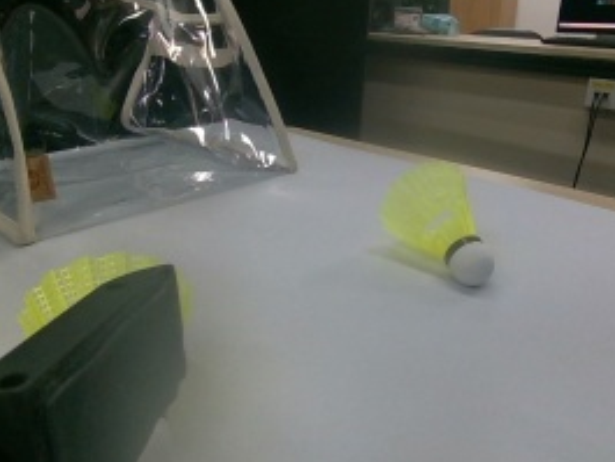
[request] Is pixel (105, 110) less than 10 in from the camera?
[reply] no
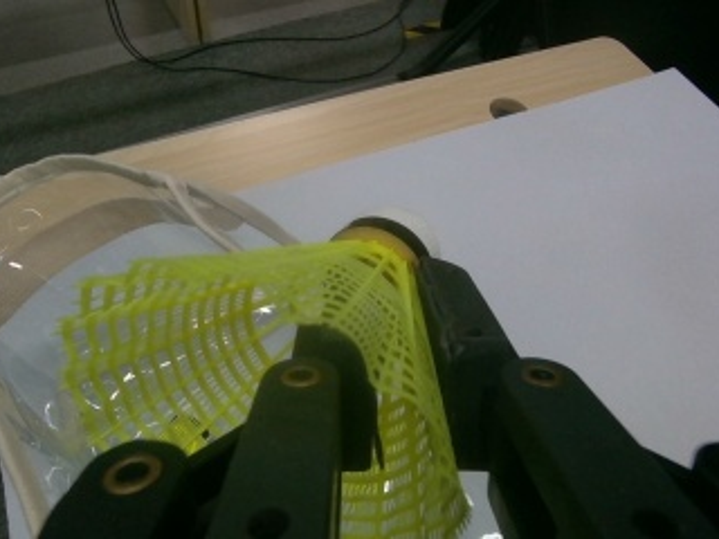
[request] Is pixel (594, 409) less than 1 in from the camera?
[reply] no
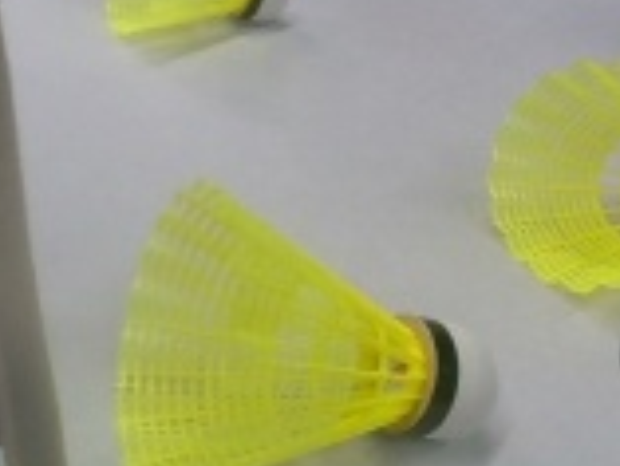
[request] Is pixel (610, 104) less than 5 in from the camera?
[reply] no
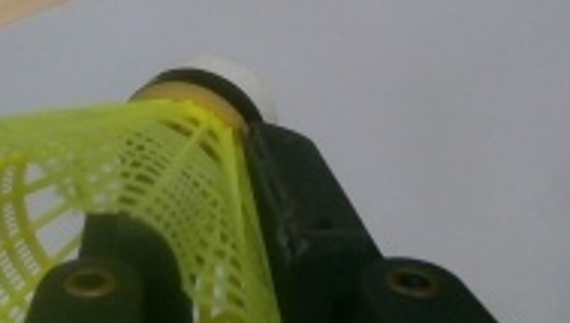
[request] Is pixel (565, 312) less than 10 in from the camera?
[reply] no
